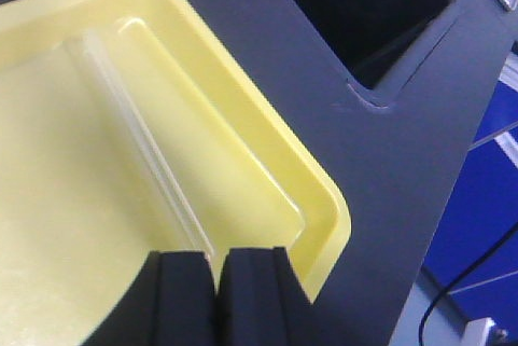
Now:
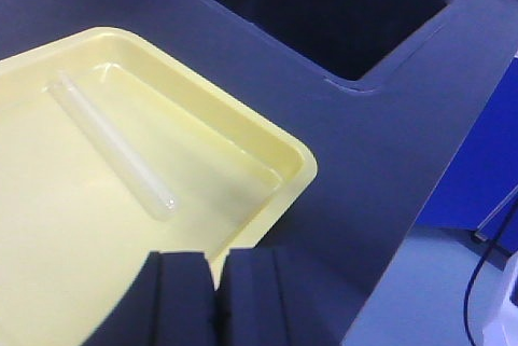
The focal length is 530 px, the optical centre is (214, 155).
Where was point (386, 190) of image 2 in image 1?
[390, 240]
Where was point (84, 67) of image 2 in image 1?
[106, 18]
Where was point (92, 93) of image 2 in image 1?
[111, 59]
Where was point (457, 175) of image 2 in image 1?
hidden
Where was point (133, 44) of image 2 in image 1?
[168, 1]
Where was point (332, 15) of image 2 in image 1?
out of view
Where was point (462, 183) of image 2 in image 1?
hidden
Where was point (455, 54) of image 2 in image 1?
[453, 71]
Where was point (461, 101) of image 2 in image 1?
[455, 134]
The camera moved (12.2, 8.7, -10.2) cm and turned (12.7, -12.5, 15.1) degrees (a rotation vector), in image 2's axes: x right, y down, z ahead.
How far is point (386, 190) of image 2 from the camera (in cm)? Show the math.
Same point in image 1: (390, 240)
Lens distortion: small
Without the rotation = (390, 240) rotated by (-12.7, 12.5, -15.1) degrees = (582, 307)
Disparity in x = 582 - 386 = 196 px
Pixels from centre = 582 - 214 = 368 px
Depth = (focal length * move right - pixels from centre * move ahead) / disparity = (530 * 12.2 - 368 * (-10.2)) / 196 = (6466 - (-3753.6)) / 196 = 10219.6 / 196 = 52.1 cm
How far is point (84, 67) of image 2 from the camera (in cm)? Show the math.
Same point in image 1: (106, 18)
Lens distortion: small
Without the rotation = (106, 18) rotated by (-12.7, 12.5, -15.1) degrees = (208, 155)
Disparity in x = 208 - 84 = 124 px
Pixels from centre = 208 - 214 = -6 px
Depth = (focal length * move right - pixels from centre * move ahead) / disparity = (530 * 12.2 - (-6) * (-10.2)) / 124 = (6466 - 61.2) / 124 = 6404.8 / 124 = 51.7 cm
